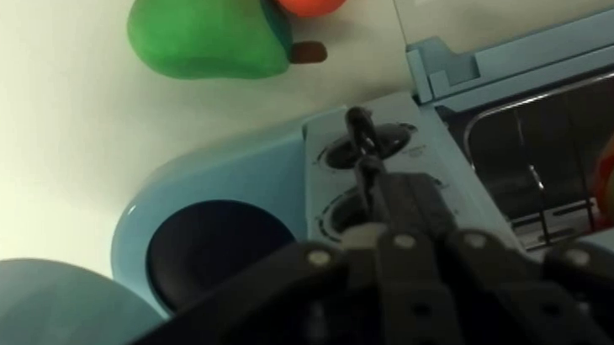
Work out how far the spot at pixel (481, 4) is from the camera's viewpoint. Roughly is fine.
Approximately 0.33 metres.
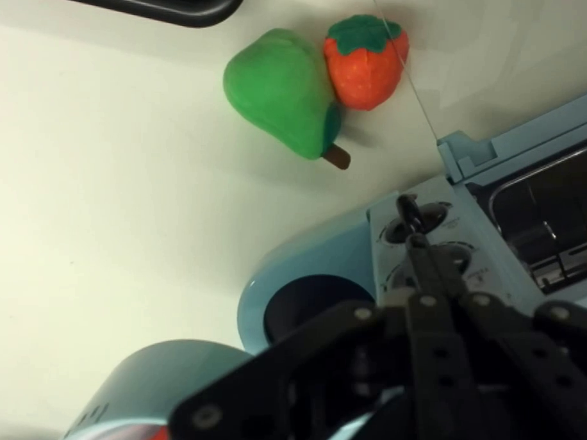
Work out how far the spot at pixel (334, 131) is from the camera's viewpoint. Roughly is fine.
Approximately 0.30 metres.
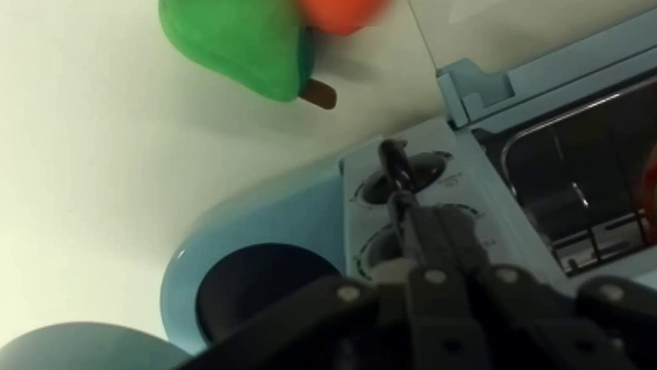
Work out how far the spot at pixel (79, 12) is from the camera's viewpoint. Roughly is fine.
Approximately 0.33 metres.
